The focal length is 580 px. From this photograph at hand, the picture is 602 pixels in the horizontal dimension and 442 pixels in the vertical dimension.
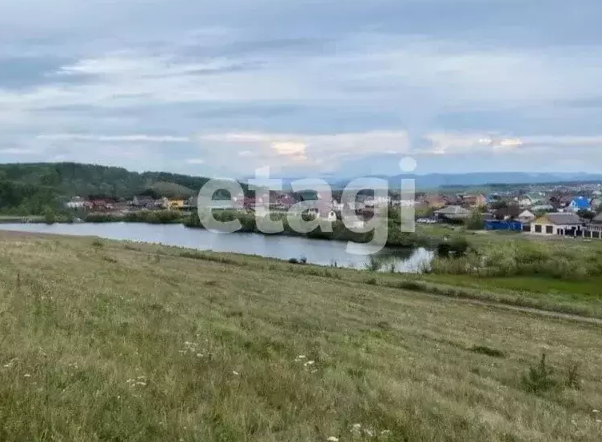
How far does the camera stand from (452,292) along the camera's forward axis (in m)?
33.2

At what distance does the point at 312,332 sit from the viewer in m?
11.6

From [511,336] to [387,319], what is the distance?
3713mm

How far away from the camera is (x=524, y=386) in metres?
9.30

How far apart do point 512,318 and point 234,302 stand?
1372 centimetres

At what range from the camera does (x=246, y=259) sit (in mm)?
41449

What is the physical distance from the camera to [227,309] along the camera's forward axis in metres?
13.4

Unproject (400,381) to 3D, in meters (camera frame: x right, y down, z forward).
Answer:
(1.30, 2.09, 7.60)

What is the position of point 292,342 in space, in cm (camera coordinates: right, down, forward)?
(-14, 199, 960)

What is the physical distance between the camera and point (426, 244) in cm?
7391

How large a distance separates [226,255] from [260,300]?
2546 cm

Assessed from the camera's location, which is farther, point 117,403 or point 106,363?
point 106,363

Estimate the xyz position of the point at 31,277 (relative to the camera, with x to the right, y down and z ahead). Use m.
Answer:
(-5.85, 1.23, 12.77)

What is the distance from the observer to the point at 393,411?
5.94 m

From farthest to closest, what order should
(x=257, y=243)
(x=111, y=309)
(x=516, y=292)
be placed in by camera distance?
(x=257, y=243) > (x=516, y=292) > (x=111, y=309)

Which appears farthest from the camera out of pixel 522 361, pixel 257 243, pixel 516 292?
pixel 257 243

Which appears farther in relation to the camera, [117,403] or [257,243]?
[257,243]

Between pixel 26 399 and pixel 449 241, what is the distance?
70.1 m

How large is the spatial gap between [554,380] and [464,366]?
1.52 metres

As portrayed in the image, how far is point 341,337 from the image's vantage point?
11350 mm

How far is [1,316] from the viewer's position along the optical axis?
7.79 metres

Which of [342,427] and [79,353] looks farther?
[79,353]

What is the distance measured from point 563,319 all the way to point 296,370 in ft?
74.4
